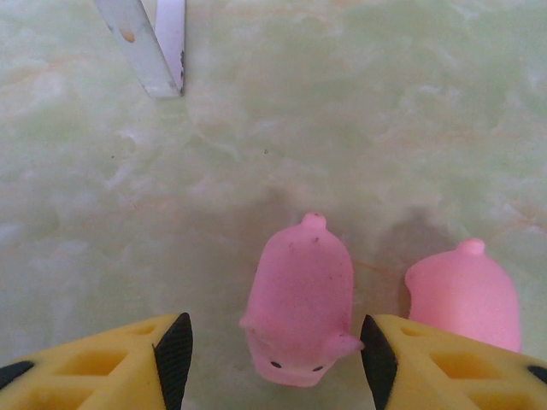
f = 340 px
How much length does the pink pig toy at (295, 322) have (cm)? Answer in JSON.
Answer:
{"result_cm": 4.5}
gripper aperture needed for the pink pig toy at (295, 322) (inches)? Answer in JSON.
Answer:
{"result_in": 1.2}
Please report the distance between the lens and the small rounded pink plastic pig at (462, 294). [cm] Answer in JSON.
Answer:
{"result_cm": 9.1}
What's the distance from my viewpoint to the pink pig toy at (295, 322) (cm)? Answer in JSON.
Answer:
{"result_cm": 8.7}
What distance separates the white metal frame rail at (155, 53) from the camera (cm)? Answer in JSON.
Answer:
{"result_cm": 10.4}
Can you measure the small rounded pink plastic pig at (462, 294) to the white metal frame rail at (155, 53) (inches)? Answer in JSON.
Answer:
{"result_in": 4.5}
